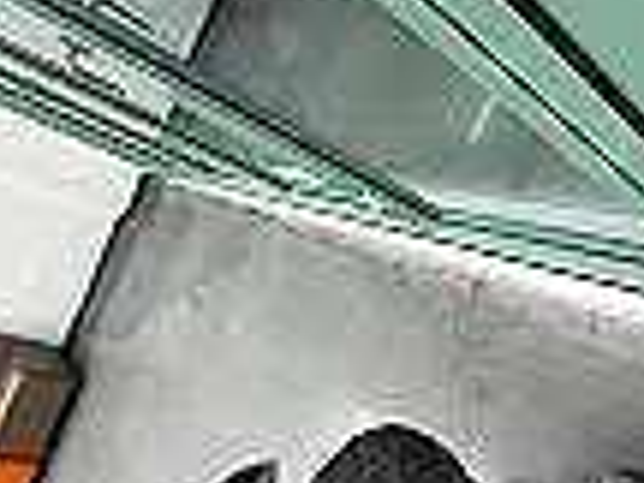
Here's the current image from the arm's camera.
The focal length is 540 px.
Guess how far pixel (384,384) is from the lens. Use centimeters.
165.5 cm
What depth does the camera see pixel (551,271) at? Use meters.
1.297 m
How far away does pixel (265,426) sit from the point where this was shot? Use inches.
84.8 in
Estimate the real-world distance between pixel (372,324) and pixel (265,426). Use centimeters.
67.9 cm
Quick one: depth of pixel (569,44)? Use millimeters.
378 mm
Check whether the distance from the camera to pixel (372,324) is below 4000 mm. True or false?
true
